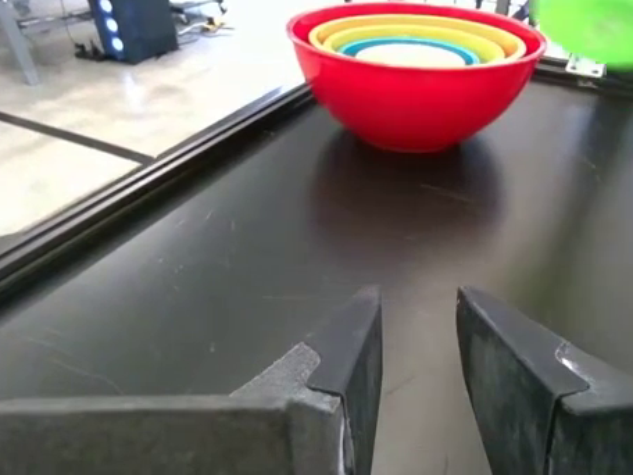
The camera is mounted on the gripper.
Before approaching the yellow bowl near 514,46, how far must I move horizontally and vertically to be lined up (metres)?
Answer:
Right 0.132 meters, up 0.075 meters
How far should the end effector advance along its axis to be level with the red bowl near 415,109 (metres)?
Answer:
Around 0.289 meters
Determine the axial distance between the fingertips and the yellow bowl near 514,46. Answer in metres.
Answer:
Around 0.411 meters
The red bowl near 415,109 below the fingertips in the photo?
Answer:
Nope
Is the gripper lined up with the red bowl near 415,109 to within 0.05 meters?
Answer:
Yep
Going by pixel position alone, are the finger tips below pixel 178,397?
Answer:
Nope
